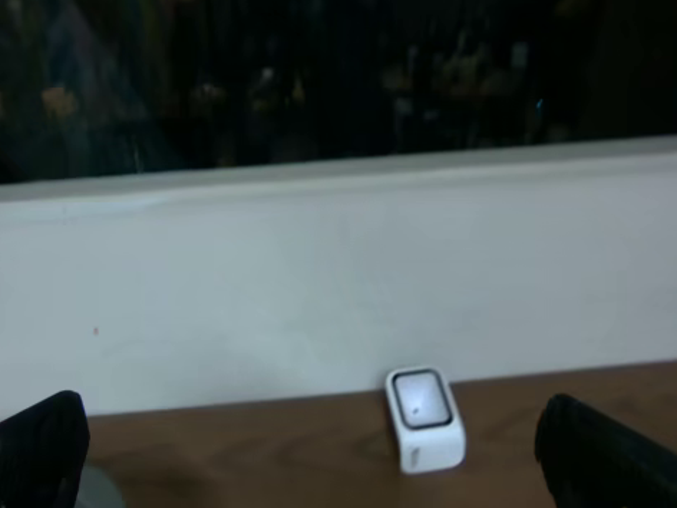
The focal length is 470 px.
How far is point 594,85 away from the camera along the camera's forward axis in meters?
0.611

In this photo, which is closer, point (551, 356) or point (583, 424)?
point (583, 424)

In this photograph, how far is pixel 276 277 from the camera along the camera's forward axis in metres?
0.639

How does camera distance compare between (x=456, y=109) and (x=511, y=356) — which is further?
(x=511, y=356)

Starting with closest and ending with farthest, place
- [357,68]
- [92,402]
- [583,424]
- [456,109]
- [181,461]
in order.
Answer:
[583,424], [357,68], [456,109], [181,461], [92,402]

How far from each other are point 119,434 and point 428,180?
590 millimetres

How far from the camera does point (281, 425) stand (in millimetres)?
709

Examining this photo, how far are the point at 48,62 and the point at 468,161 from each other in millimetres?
520

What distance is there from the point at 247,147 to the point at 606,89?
46.6 centimetres

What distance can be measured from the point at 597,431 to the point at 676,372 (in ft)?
2.961

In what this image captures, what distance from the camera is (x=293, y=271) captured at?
63.8 cm

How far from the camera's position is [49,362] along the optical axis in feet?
2.181

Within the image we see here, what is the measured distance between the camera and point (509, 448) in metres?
0.676

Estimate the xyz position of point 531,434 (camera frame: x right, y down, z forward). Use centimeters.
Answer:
(28.2, 26.4, 69.8)

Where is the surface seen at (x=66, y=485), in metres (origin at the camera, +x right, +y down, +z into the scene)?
(-0.052, 0.045, 0.086)

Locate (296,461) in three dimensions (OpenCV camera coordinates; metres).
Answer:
(-0.061, 0.295, 0.657)

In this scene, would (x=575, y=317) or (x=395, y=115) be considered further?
(x=575, y=317)

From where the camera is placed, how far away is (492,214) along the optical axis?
631 mm

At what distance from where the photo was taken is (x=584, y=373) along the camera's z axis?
0.797 metres

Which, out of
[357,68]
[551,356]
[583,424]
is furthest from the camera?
[551,356]

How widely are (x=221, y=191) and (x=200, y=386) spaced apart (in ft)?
1.090

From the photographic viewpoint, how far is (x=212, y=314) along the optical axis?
65.8 centimetres
